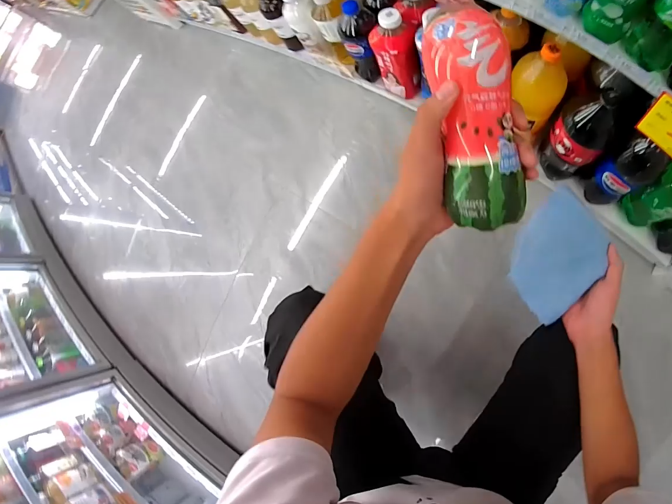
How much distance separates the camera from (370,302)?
32.5cm

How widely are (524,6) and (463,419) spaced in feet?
2.991

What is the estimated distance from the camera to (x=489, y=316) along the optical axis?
821mm

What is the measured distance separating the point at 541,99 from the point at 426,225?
0.389 m

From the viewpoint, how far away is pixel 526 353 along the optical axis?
505 millimetres

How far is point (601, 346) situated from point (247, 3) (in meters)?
1.007

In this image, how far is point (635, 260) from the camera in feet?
2.122

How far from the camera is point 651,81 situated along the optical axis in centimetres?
27.2

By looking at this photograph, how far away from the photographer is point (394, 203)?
297mm

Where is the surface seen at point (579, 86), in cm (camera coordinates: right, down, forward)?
(39.2, -29.3, 45.7)

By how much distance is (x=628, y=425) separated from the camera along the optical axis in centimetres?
31.1

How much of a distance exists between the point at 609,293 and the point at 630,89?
0.394 meters

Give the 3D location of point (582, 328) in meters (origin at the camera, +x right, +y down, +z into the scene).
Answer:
(0.313, 0.097, 0.376)

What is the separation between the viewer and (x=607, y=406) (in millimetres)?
330

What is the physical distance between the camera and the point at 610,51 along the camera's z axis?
290 millimetres

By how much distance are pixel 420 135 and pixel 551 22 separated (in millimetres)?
293

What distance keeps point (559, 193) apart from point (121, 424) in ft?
4.157

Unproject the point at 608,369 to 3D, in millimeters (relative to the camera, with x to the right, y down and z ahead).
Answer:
(339, 147, 340)
